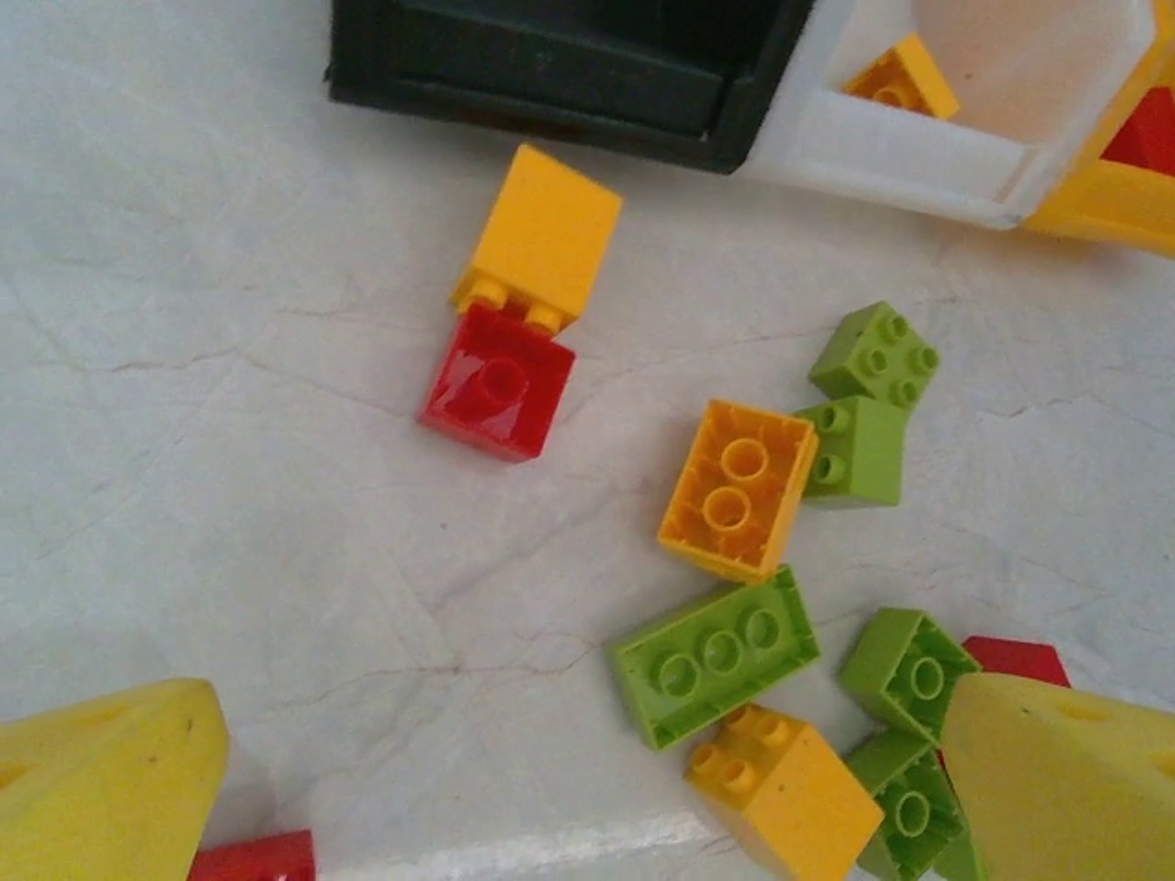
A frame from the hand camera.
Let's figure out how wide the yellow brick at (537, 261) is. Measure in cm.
3.1 centimetres
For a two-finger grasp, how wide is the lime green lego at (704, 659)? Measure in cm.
3.4 centimetres
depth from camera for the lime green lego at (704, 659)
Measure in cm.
21.1 centimetres
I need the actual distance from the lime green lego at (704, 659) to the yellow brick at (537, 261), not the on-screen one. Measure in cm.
12.3 centimetres
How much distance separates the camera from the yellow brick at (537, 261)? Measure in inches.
7.4 inches
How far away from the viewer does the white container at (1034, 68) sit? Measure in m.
0.249 metres
